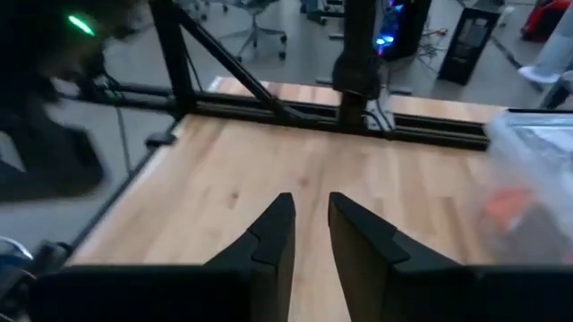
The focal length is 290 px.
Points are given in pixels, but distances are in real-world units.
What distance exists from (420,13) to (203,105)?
2608mm

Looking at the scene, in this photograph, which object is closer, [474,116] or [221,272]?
[221,272]

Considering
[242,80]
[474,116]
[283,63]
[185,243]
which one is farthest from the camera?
[283,63]

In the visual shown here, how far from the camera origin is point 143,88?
2.324 feet

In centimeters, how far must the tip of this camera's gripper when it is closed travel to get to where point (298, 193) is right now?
38.7

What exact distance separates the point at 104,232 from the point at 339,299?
350mm

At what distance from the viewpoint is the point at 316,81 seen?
2.272m

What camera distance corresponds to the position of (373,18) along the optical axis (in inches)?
17.28

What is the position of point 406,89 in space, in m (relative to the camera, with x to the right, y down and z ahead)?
(0.954, -0.549, 2.279)

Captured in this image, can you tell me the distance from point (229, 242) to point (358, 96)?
35.3cm

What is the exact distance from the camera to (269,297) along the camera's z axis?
51 millimetres

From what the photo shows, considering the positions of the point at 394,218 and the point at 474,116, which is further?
the point at 474,116

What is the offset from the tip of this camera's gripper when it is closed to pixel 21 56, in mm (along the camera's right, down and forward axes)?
(-138, -68, 30)

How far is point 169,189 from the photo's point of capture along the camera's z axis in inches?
19.44

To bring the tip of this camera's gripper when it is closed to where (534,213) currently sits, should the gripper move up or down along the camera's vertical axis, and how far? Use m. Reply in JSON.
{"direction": "down", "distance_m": 0.044}

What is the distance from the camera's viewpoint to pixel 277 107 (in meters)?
0.609

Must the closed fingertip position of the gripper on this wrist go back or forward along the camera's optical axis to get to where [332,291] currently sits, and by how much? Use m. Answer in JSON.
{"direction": "forward", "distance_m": 0.260}

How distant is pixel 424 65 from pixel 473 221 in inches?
99.45

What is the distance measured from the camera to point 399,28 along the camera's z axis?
2.624 metres

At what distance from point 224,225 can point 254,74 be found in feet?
6.780

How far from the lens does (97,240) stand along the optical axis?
41.8cm

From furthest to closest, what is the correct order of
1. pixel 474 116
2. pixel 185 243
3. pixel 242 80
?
pixel 474 116
pixel 242 80
pixel 185 243

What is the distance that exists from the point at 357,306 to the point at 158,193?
46.6cm

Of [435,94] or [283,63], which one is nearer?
[435,94]

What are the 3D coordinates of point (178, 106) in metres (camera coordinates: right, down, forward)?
(-0.238, -0.118, 0.649)

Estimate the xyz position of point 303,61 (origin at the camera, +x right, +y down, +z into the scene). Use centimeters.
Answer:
(16.6, -86.1, 254.0)

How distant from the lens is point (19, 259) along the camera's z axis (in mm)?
353
